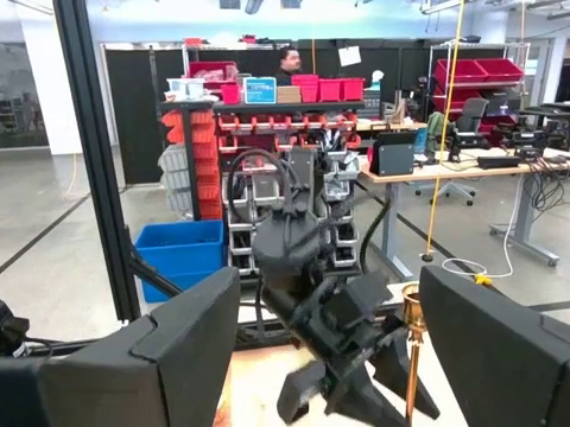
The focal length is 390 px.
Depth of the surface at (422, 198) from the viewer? In camera coordinates, the surface at (422, 198) has a depth of 432.2cm.
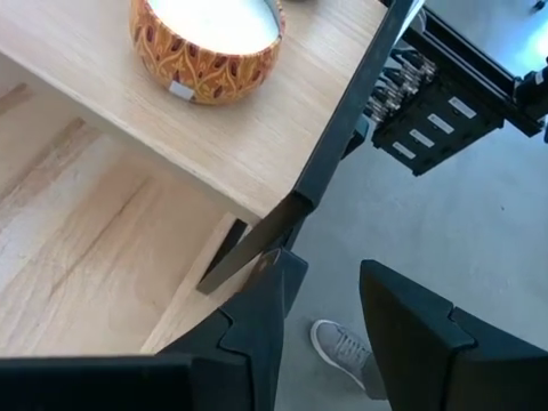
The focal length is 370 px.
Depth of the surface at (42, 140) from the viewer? In camera coordinates, the surface at (42, 140) has a depth of 28.7cm.
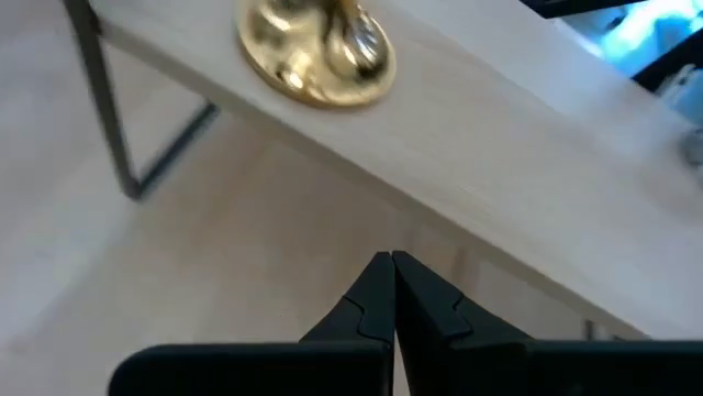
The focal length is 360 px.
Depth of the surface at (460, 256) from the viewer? In camera coordinates, the surface at (460, 256) has a depth of 32.2cm.
